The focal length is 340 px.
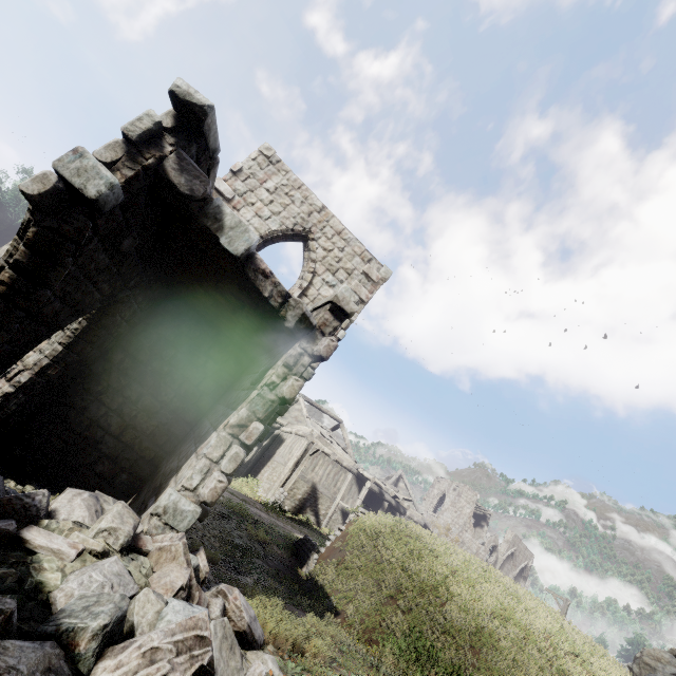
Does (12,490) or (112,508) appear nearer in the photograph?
(112,508)

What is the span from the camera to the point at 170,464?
674 centimetres

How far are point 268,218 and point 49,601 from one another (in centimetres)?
1003

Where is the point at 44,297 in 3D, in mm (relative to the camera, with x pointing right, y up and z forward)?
(-3540, 491, 4082)

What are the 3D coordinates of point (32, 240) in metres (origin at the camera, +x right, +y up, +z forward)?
(-3.26, 1.04, 3.61)

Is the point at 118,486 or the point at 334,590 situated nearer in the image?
the point at 118,486

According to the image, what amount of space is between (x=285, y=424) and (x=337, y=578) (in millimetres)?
19231

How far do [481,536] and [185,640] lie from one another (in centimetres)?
4517

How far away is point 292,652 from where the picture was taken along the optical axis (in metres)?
4.49

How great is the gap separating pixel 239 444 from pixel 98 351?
4947 mm

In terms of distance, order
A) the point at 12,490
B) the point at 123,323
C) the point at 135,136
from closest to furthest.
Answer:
the point at 135,136 < the point at 12,490 < the point at 123,323

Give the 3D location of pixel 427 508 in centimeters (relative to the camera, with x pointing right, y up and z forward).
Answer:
(1058, -2022, 4006)

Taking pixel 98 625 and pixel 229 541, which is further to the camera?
pixel 229 541

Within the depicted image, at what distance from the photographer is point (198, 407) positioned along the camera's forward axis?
29.7ft

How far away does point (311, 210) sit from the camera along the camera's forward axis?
11281 millimetres

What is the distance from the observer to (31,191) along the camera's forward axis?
326 cm

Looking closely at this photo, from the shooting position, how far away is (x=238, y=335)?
8297mm

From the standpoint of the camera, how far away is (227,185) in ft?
33.5

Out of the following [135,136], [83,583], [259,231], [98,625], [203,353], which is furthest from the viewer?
[259,231]

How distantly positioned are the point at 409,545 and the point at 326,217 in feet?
35.2

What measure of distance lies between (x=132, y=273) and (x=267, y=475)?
21.8 meters

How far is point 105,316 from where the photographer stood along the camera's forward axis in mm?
6438

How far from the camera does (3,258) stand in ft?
12.5
